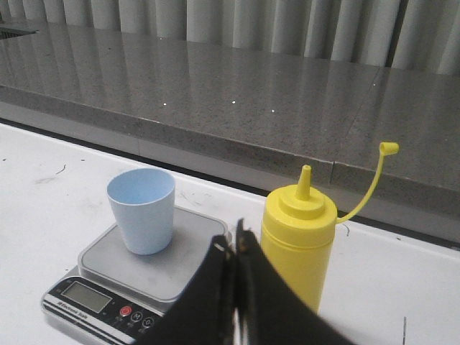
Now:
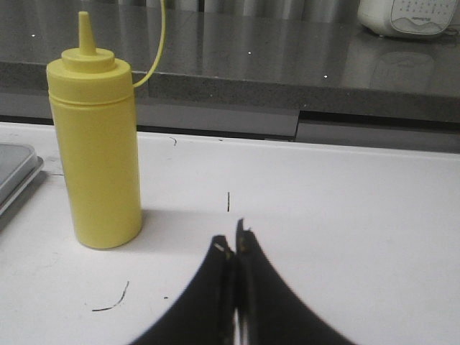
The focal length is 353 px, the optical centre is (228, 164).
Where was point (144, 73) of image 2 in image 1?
[330, 164]
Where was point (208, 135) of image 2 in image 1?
[384, 228]
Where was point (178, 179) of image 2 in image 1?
[350, 283]
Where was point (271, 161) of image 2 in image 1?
[459, 283]
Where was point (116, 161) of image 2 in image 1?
[307, 289]
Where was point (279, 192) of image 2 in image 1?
out of view
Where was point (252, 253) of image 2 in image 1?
on the gripper
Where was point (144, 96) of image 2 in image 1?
[325, 183]
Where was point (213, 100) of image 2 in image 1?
[398, 199]
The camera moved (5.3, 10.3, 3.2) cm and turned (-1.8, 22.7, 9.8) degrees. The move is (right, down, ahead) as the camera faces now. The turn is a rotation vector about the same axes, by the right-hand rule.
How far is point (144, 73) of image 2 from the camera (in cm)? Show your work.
Same point in image 1: (330, 164)
Lens distortion: small
With the camera's turn undone = (330, 164) rotated by (1.8, -22.7, -9.8) degrees = (186, 148)
Shift in y = 148 - 73 = 75 px
Pixels from centre = 148 - 164 = -16 px
Depth = (focal length * move down - pixels from centre * move ahead) / shift = (353 * 10.3 - (-16) * 3.2) / 75 = (3635.9 - (-51.2)) / 75 = 3687.1 / 75 = 49.2 cm
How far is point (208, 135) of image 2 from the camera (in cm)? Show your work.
Same point in image 1: (384, 228)
Lens distortion: small
With the camera's turn undone = (384, 228) rotated by (1.8, -22.7, -9.8) degrees = (242, 198)
Shift in y = 198 - 135 = 63 px
Pixels from centre = 198 - 164 = 34 px
Depth = (focal length * move down - pixels from centre * move ahead) / shift = (353 * 10.3 - 34 * 3.2) / 63 = (3635.9 - 108.8) / 63 = 3527.1 / 63 = 56.0 cm
